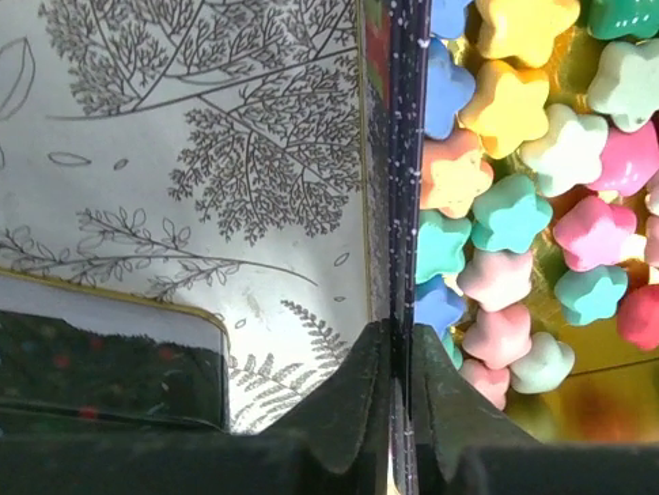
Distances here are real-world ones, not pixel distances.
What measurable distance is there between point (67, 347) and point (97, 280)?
25 millimetres

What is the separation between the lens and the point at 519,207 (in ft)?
0.49

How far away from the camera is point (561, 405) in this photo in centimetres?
19.5

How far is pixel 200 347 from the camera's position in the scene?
16.8cm

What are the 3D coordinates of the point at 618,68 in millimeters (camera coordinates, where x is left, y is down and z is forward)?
(-71, -44, 135)

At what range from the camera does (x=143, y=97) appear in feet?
0.47

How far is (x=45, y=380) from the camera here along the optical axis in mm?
139

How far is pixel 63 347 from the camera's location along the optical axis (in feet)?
0.49

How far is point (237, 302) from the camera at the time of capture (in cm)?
18.0

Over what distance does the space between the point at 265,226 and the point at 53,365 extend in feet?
0.20

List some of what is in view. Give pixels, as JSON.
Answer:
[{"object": "tin", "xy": [393, 133]}]

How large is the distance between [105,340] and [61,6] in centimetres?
7.8

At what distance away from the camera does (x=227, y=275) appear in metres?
0.17

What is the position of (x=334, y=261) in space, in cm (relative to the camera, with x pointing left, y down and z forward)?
(-0.2, 0.4, 17.7)

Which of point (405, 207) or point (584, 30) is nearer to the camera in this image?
point (405, 207)

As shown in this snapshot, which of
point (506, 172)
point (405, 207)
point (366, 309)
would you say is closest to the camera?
point (405, 207)

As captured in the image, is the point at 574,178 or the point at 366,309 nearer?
the point at 574,178

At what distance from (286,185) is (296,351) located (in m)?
0.06
